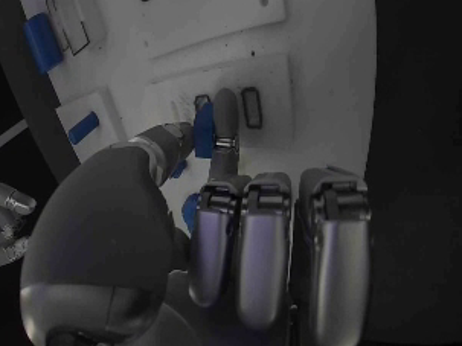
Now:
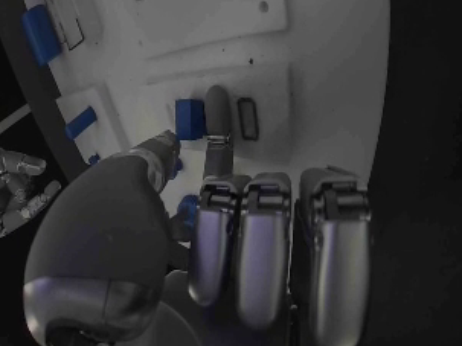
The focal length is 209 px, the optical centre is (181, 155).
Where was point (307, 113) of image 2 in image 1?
[307, 98]
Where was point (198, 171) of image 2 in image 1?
[203, 168]
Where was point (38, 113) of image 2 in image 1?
[36, 128]
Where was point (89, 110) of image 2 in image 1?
[91, 116]
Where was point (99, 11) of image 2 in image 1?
[104, 16]
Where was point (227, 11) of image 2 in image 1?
[230, 7]
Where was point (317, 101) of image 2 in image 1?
[316, 86]
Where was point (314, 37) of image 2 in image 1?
[310, 26]
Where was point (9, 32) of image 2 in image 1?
[8, 45]
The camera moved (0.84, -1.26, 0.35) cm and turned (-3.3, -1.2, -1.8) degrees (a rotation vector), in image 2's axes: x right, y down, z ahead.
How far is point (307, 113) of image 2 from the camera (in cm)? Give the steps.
Same point in image 1: (307, 98)
Lens distortion: too large to triangulate
Depth by eye ≈ 10.6 cm
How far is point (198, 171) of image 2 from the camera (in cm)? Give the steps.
Same point in image 1: (203, 168)
Lens distortion: small
Corrected for the turn = (203, 168) rotated by (3.3, 1.2, 1.8) degrees = (207, 157)
Disparity in y = 157 - 171 = -14 px
Pixels from centre = 157 - 155 = 2 px
Depth = (focal length × move down - pixels from centre × move ahead) / disparity = (209 × (-1.26) - 2 × 0.35) / (-14) = (-263.34 - 0.7) / (-14) = -264.04 / (-14) = 18.9 cm
